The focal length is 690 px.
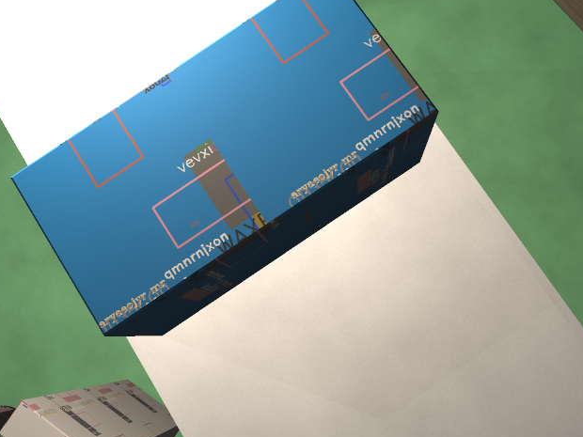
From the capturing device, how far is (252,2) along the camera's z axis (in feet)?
1.030

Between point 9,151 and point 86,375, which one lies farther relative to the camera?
point 9,151

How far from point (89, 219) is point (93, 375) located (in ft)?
1.416

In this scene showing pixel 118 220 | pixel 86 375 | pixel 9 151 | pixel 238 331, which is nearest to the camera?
pixel 118 220

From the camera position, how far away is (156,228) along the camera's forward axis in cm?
22.8

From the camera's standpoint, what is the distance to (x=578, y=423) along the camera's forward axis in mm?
272

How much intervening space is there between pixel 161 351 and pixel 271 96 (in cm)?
12.4

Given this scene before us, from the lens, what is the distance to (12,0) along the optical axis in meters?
0.325

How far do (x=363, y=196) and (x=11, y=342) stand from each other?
1.537 feet

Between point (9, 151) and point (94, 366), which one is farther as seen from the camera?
point (9, 151)

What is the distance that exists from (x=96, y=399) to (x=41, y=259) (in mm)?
187

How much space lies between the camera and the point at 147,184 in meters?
0.231

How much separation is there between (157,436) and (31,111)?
0.989ft

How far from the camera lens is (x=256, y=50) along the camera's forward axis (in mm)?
235

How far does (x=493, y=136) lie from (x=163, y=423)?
38.0 centimetres

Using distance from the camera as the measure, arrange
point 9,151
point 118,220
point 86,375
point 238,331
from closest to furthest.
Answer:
1. point 118,220
2. point 238,331
3. point 86,375
4. point 9,151

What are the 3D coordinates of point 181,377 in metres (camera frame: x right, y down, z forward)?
(-0.046, 0.067, 0.289)

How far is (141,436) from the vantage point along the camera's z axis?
499 millimetres

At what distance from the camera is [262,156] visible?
9.01 inches

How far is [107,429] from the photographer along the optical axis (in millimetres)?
468

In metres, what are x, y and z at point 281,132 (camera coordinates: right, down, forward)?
(-0.003, -0.029, 0.230)

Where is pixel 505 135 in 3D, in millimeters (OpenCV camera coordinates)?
(194, -75, 625)

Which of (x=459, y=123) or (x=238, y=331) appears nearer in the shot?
(x=238, y=331)
